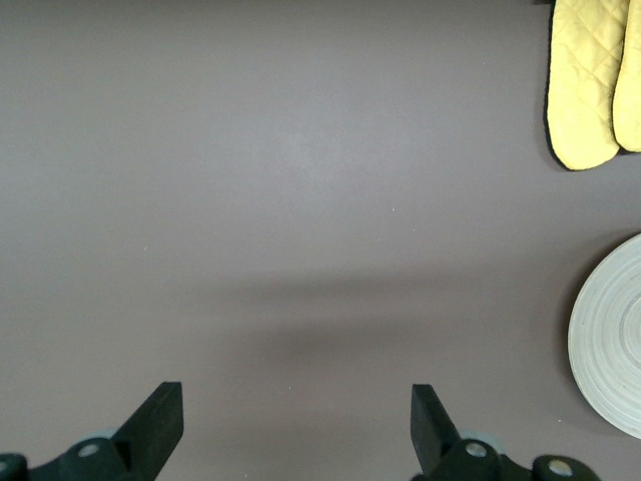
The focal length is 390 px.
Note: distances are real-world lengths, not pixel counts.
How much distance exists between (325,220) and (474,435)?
1.226ft

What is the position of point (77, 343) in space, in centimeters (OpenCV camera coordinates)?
(-35.0, 14.0, 54.7)

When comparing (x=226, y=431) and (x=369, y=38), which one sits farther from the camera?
(x=226, y=431)

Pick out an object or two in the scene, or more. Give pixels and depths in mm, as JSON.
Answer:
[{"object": "plate", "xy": [611, 342], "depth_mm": 517}]

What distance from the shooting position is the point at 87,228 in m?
0.53

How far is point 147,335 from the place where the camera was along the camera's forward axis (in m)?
0.55

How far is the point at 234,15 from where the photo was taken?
50.0cm

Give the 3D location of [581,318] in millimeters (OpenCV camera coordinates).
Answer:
(338, 96, 504)

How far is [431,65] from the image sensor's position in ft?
1.65

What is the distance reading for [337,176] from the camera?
0.52 m

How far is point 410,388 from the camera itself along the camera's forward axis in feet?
1.79

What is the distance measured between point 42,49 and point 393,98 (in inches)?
18.33

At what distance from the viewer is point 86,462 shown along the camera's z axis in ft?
0.32

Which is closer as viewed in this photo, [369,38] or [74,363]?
[369,38]

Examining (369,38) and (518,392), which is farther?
(518,392)

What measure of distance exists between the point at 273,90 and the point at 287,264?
0.23 metres

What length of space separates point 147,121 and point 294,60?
0.695ft

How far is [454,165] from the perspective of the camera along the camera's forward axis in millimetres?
515
